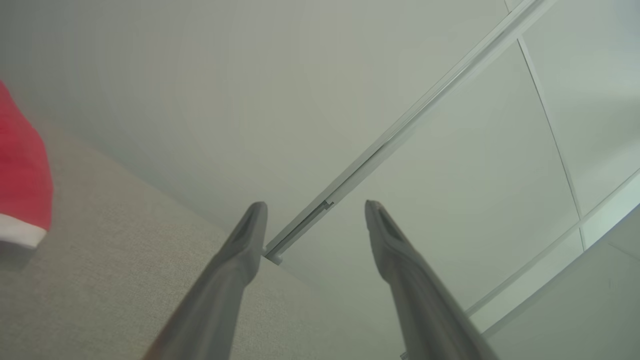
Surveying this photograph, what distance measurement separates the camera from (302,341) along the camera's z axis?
376 millimetres

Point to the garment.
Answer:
(23,169)

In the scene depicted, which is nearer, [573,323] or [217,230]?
[217,230]

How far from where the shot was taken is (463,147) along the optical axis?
0.811 meters

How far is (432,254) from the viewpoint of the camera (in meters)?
0.986

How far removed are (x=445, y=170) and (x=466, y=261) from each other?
18.60 inches

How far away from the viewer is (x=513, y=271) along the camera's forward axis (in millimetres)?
1158

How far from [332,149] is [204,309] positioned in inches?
26.50

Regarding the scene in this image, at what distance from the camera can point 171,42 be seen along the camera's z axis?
1.682 feet

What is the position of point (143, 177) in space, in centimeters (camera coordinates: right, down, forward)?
(-44.8, -3.8, 61.1)

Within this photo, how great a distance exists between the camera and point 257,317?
0.340 m

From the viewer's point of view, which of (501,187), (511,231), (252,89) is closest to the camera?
(252,89)

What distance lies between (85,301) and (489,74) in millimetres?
984

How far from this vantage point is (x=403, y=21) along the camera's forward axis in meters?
0.606

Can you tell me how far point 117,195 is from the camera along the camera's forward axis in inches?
12.44

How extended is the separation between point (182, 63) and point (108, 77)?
0.159m

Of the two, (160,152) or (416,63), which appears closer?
(160,152)

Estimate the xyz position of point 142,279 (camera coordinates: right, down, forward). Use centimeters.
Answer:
(-18.6, 9.1, 25.0)
